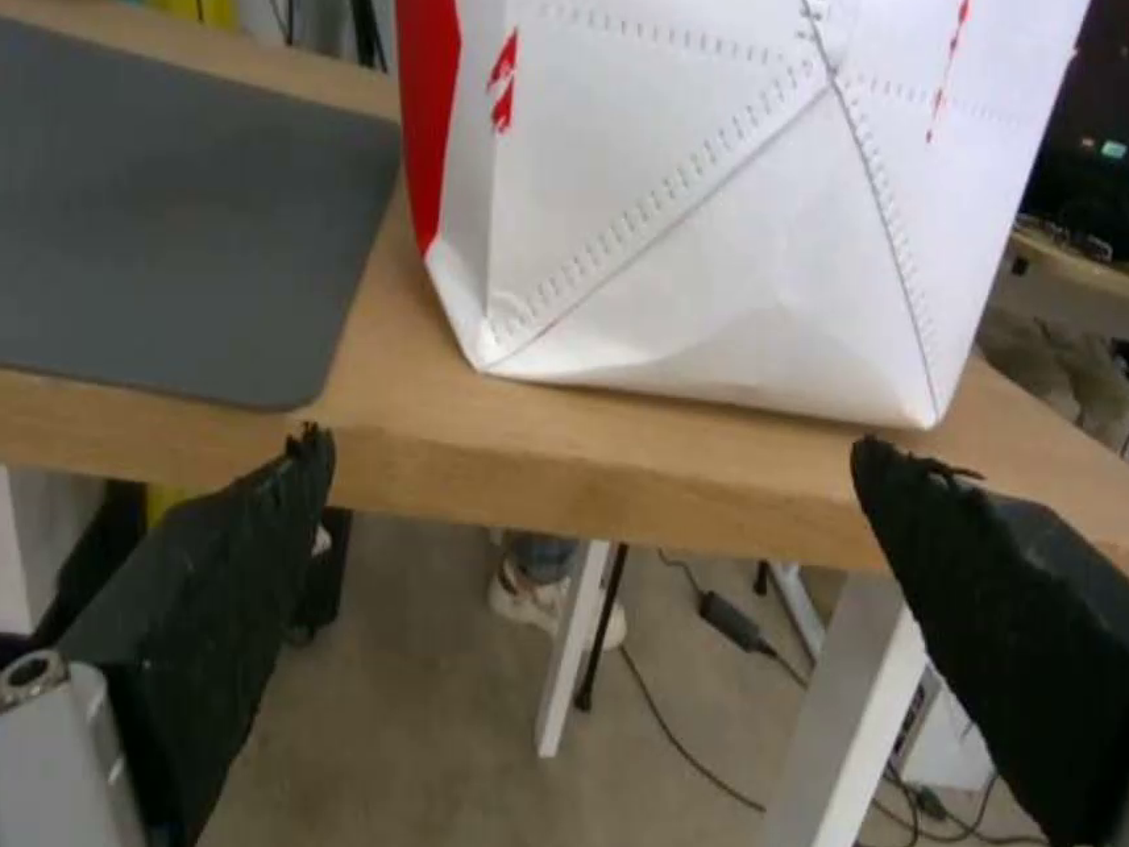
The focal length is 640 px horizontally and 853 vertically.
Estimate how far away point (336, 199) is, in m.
0.34
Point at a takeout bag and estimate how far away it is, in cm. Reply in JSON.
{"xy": [737, 191], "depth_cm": 20.5}
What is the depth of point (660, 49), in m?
0.19
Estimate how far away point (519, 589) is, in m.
1.33
